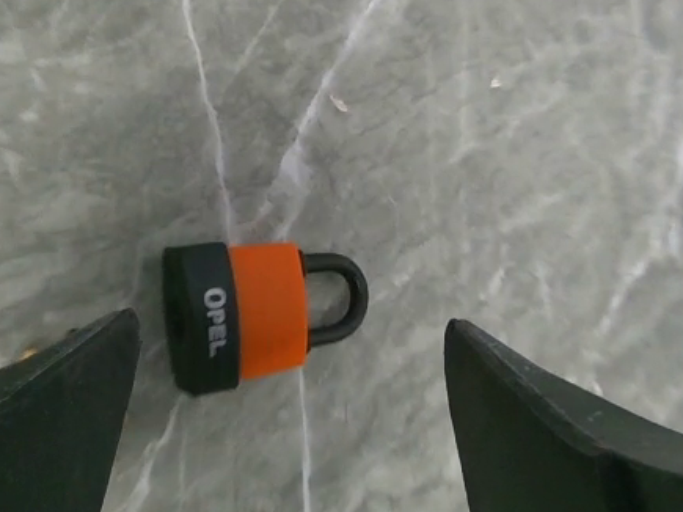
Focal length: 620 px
A straight line from pixel column 533, row 187 to the orange padlock @ column 258, row 321 would be 149 mm long.
The distance of pixel column 383, row 248 from pixel column 237, row 38 is about 93 mm.
The distance from the camera to pixel column 269, row 267 is 193 mm.
The distance from the camera to pixel column 396, row 7 exceeds that to pixel column 41, row 316 by 57 mm.
